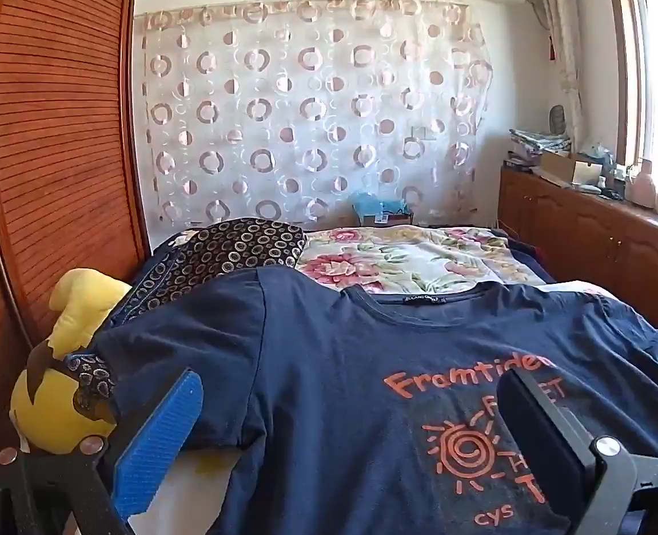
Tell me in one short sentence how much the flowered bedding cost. The photo can't tell me what the flowered bedding cost.
depth check: the spot at pixel <157, 290> vs the spot at pixel <43, 280>, which is farther
Reply in plain English. Farther: the spot at pixel <43, 280>
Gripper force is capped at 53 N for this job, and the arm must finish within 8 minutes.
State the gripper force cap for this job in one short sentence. The gripper force is capped at 53 N.
Who's farther from the camera here, the spot at pixel <502, 217> or the dark patterned cloth at <226, 254>? Reply in plain English. That's the spot at pixel <502, 217>.
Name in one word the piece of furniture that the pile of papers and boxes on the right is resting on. Cabinet
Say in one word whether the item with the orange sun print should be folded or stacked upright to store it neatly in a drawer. Folded
From the camera, how far is the navy T-shirt at <334, 392>? Reply in plain English. It's about 0.315 m away.
